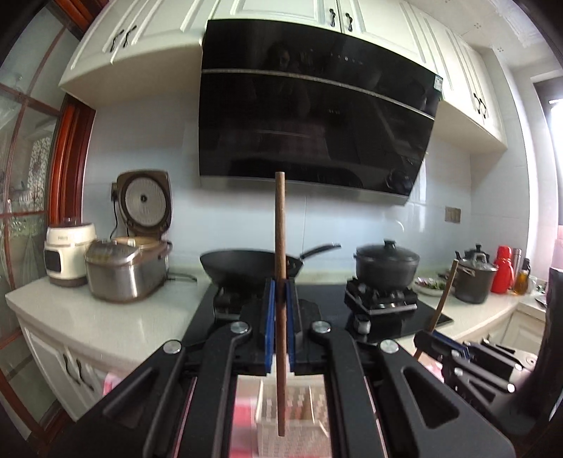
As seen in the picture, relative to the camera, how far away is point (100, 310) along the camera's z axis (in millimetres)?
446

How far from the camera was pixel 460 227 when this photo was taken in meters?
1.087

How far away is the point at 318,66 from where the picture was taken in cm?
55.7

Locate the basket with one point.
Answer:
(299,433)

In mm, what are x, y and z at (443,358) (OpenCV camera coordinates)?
(125, 99, 111)

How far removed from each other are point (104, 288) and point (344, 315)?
2.433 feet

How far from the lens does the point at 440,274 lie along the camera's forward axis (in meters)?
0.965

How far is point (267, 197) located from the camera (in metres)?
0.912

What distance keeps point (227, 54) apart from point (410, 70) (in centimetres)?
65.2

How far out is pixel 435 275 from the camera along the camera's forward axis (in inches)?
37.29

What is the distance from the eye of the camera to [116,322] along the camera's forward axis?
1.374 feet

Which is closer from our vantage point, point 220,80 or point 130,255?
point 130,255

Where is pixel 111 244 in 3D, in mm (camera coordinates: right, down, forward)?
(-510, 46, 509)

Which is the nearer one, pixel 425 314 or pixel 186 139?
pixel 425 314

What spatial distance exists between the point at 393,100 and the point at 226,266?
2.778 feet

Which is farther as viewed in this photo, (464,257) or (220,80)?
(464,257)

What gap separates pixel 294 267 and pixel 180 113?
827 millimetres

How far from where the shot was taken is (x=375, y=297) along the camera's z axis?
0.624 meters
